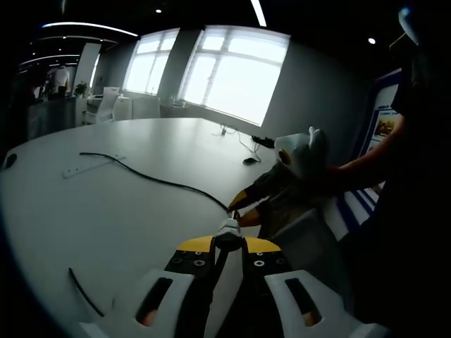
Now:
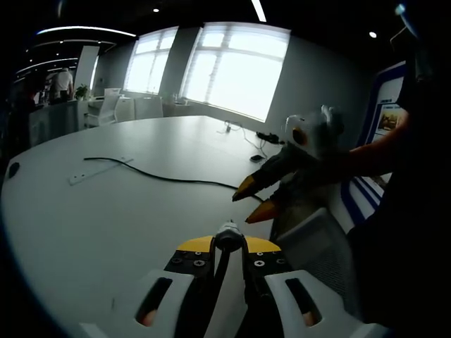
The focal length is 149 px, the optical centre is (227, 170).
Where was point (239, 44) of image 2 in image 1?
[238, 48]
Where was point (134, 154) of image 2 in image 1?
[129, 152]
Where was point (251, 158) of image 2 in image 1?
[245, 161]
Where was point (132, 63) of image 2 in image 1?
[132, 62]
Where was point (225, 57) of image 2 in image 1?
[225, 60]
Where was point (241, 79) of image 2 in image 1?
[239, 83]
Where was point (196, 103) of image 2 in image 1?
[194, 106]
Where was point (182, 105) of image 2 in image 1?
[180, 107]
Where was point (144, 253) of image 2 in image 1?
[133, 248]
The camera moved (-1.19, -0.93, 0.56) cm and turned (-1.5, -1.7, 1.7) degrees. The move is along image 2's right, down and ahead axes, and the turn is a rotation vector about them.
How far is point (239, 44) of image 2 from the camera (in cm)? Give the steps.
Match in image 1: (238, 48)
Lens distortion: too large to triangulate
Estimated depth ≈ 195.2 cm
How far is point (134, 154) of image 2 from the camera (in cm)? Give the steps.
Match in image 1: (129, 152)
Lens distortion: too large to triangulate
Estimated depth ≈ 56.7 cm
